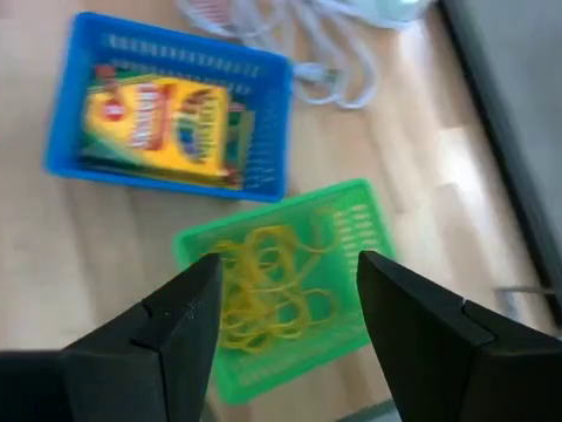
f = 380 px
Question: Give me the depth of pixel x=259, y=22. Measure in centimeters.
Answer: Approximately 34.1 centimeters.

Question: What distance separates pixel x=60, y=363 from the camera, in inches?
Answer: The camera is 1.3 inches from pixel x=60, y=363.

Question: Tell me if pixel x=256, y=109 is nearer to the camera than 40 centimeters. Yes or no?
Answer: Yes

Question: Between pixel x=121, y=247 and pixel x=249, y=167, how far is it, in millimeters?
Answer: I get 115 millimeters.

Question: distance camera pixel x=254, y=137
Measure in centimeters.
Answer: I'd estimate 30.3 centimeters.

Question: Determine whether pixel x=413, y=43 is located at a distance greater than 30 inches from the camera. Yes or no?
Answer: No

